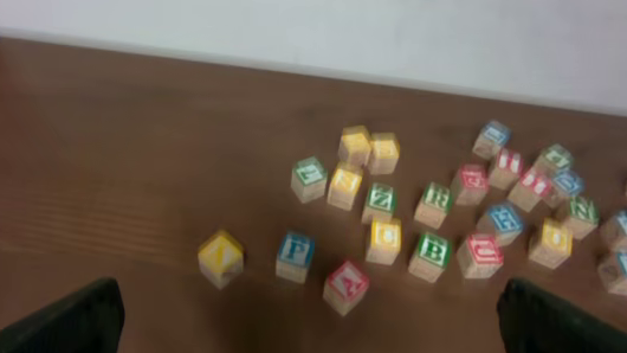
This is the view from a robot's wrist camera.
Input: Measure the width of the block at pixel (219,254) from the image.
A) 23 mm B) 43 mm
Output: B) 43 mm
